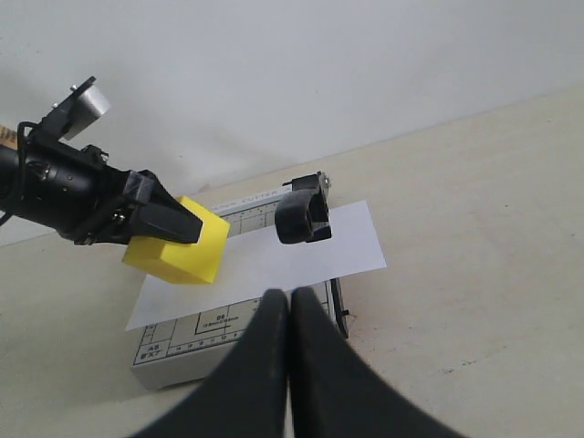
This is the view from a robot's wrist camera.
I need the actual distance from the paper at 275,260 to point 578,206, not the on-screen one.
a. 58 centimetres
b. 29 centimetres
b.

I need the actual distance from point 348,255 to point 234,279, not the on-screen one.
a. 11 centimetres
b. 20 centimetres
a.

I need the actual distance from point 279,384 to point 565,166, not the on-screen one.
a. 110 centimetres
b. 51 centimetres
b.

